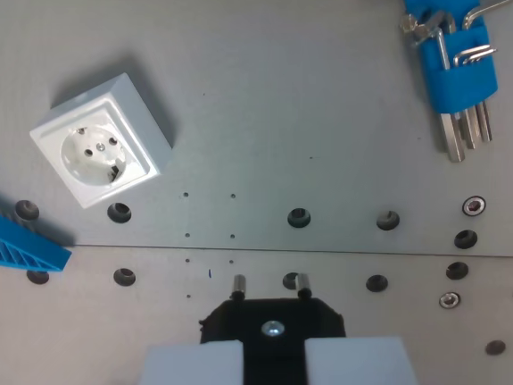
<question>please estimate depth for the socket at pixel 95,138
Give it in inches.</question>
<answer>About 14.1 inches</answer>
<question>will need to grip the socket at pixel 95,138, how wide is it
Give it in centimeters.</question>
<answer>About 7.3 centimeters</answer>
